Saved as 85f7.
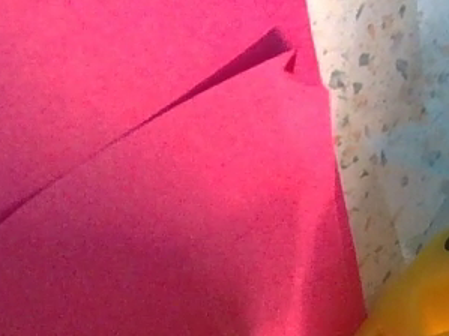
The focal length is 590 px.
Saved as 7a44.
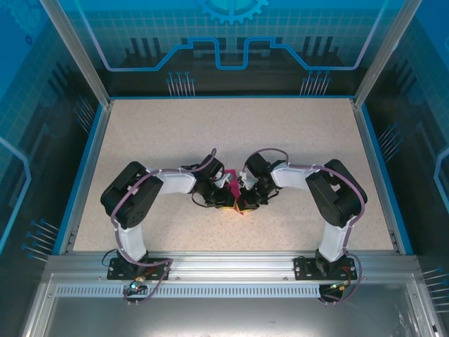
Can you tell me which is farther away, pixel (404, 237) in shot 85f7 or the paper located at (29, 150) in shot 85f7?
pixel (404, 237) in shot 85f7
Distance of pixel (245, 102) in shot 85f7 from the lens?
6.9 cm
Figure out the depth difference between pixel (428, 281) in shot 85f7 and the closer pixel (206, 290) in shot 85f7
2.6 cm
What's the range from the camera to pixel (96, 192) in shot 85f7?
6.0 cm
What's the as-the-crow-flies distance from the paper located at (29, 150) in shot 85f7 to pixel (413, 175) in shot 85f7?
7.0 cm
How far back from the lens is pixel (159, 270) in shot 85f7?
6.9 cm
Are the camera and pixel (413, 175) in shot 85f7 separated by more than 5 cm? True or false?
true
